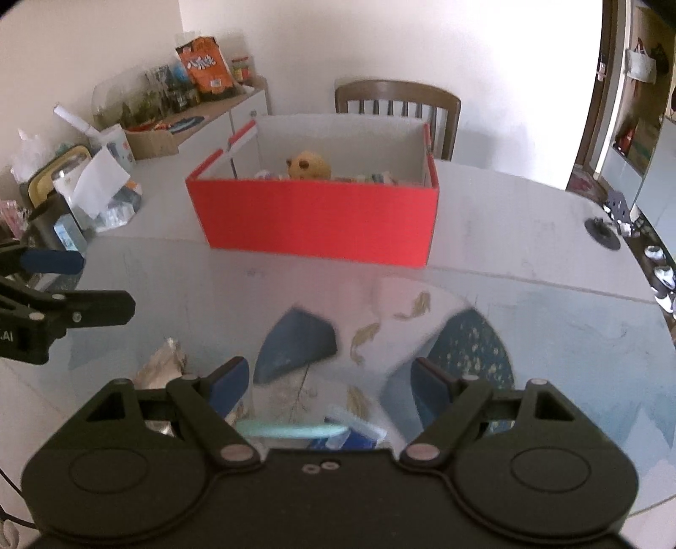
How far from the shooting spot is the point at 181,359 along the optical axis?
0.269 m

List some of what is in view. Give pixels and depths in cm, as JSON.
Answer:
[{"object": "red cardboard box", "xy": [312, 220], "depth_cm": 32.8}, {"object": "sideboard", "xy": [177, 113], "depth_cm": 87.6}, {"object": "crumpled packet", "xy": [162, 367], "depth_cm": 24.7}, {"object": "blue packet", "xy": [355, 435], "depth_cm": 22.2}]

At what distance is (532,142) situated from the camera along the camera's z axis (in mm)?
955

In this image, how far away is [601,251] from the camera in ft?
1.186

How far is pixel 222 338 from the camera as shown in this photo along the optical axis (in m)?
0.306

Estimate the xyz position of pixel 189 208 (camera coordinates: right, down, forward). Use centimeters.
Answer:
(-23.6, -13.5, 47.6)

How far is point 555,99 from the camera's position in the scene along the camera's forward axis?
787mm

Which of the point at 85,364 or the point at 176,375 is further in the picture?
the point at 85,364

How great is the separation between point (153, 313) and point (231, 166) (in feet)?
0.752

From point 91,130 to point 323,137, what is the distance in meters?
0.582

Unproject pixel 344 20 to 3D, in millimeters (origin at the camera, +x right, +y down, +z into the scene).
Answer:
(45, -939, 797)

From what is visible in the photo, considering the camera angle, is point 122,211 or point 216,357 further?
point 122,211

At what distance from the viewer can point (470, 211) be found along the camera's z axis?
0.427 m

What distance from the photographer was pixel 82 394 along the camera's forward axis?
0.256 metres

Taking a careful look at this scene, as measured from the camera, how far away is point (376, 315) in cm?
31.5

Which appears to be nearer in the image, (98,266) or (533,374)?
(533,374)

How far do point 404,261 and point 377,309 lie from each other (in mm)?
69

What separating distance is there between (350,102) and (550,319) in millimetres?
1035
